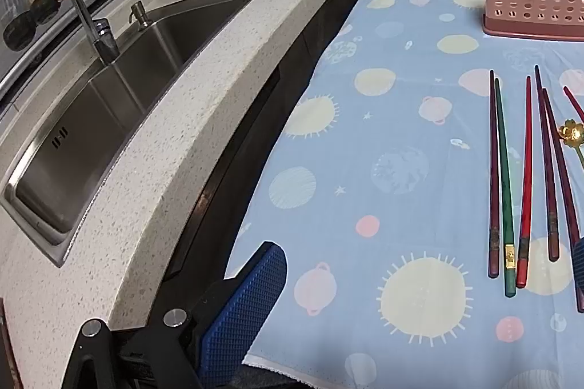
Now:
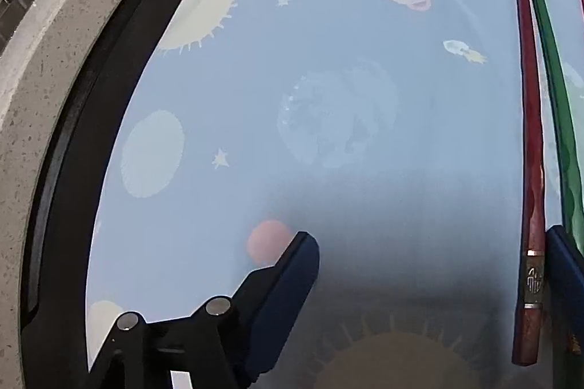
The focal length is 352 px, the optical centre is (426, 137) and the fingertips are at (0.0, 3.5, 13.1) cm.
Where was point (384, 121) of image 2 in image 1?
[422, 175]
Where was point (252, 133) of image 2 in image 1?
[357, 179]
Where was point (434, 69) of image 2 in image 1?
[445, 153]
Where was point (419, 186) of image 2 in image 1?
[437, 202]
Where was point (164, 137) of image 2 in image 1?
[302, 180]
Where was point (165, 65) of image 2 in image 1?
[295, 144]
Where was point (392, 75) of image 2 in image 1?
[426, 155]
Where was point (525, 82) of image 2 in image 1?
[490, 158]
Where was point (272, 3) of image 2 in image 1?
[360, 116]
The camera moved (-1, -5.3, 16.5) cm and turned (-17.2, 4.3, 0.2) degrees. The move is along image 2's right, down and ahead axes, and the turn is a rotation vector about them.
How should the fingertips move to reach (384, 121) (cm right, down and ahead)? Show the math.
In image 1: (422, 175)
Lens distortion: small
Without the rotation = (422, 175) rotated by (17.2, -4.3, -0.2) degrees = (395, 68)
Parallax in y = 68 − 121 = -53 px
Pixels from centre = 68 − 137 = -69 px
Depth = (focal length × move down − pixels from centre × move ahead) / parallax = (352 × (-5.3) − (-69) × 16.5) / (-53) = (-1865.6 − (-1138.5)) / (-53) = -727.1 / (-53) = 13.7 cm
Right of the camera = (x − centre x) × depth / focal length = (384 − 426) × 13.7 / 352 = -1.6 cm
Down from the camera = (y − centre y) × depth / focal length = (121 − 137) × 13.7 / 352 = -0.6 cm
From the fingertips = (right, down, depth) − fingertips = (-1.6, -0.6, 13.7) − (0.0, 3.5, 13.1) = (-1.6, -4.1, 0.6) cm
Would closing now pinch that exact spot? no
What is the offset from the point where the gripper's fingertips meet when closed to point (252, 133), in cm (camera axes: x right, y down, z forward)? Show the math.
In image 1: (357, 179)
Lens distortion: too large to triangulate
Estimated depth ≈ 14.0 cm
Right of the camera ≈ -7.6 cm
Down from the camera ≈ -0.2 cm
From the fingertips = (right, down, depth) − fingertips = (-7.6, -0.2, 14.0) − (0.0, 3.5, 13.1) = (-7.6, -3.7, 0.9) cm
Would closing now pinch that exact spot? no
